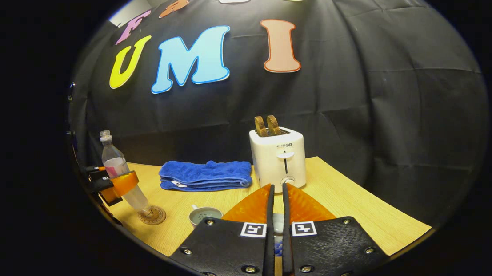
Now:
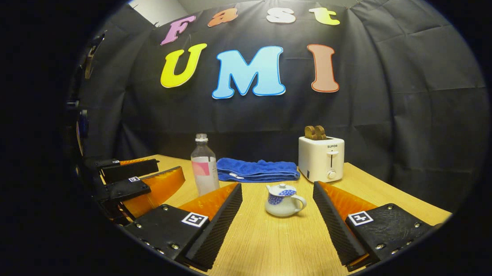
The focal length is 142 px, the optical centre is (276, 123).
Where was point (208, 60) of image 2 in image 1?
[150, 52]
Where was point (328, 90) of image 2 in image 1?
[286, 70]
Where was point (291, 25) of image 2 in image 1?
[245, 4]
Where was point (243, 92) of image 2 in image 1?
[181, 82]
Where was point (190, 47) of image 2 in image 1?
[137, 42]
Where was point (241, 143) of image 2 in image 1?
[185, 142]
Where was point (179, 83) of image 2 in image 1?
[123, 82]
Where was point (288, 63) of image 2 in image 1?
[235, 42]
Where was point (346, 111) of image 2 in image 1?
[310, 95]
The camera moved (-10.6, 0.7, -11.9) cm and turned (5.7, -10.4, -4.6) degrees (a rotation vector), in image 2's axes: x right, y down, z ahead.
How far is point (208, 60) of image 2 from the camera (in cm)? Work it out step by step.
In image 1: (150, 52)
Lens distortion: too large to triangulate
Depth ≈ 63.6 cm
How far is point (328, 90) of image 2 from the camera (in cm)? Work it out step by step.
In image 1: (286, 70)
Lens distortion: too large to triangulate
Depth ≈ 66.8 cm
